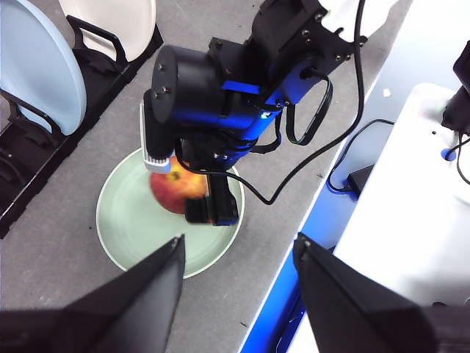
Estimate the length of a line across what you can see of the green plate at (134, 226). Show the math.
Actual size ≈ 19.4 cm
Edges: (98, 198), (232, 242)
Apparent size = √((232 - 98)² + (242 - 198)²) = 141 px
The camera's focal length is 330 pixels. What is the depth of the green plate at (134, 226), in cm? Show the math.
Depth = focal length · actual size / apparent size = 330 · 19.4 / 141 = 45.4 cm
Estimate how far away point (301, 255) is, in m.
0.117
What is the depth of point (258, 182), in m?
0.472
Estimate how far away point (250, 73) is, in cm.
24.7
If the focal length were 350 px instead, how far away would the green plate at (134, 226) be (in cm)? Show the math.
Depth = focal length · actual size / apparent size = 350 · 19.4 / 141 = 48.2 cm
